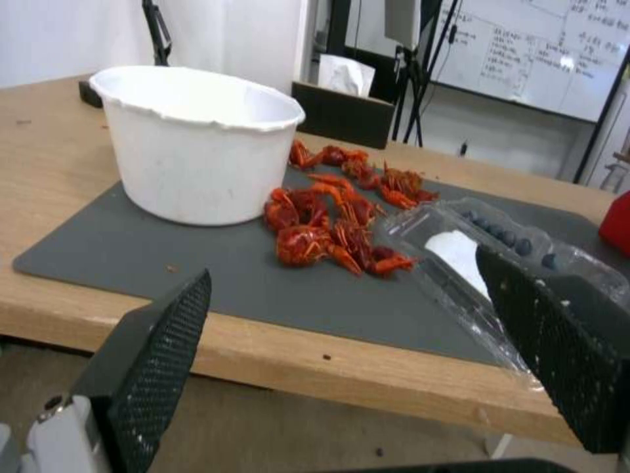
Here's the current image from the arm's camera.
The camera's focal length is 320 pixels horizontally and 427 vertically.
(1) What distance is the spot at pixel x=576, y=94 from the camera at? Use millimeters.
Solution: 2544 mm
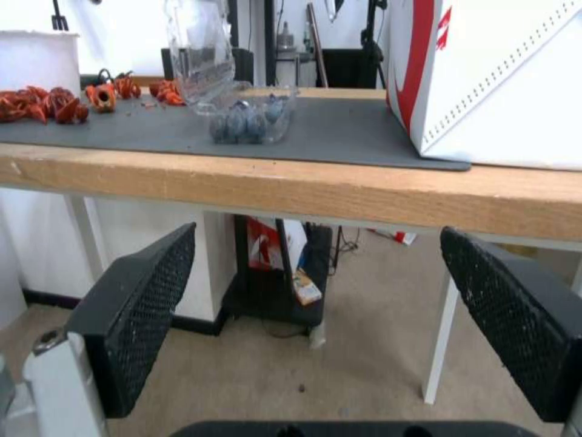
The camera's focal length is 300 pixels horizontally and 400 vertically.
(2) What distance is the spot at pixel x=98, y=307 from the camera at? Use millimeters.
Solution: 76 mm
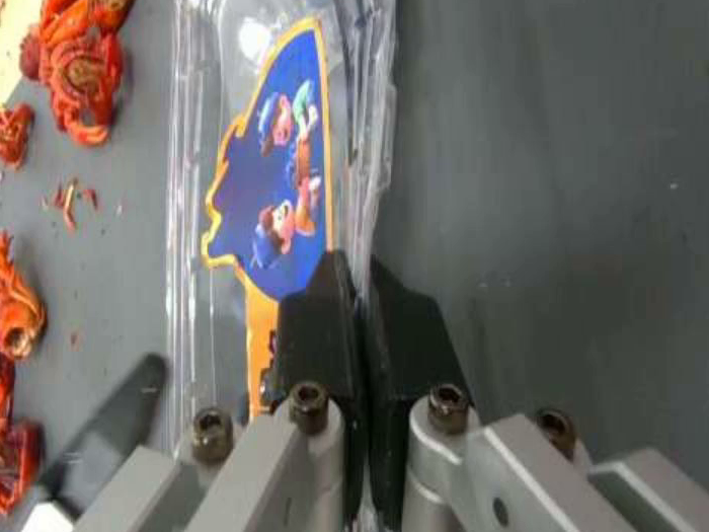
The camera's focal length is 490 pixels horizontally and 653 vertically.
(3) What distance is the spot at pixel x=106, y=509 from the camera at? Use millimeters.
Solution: 68 mm
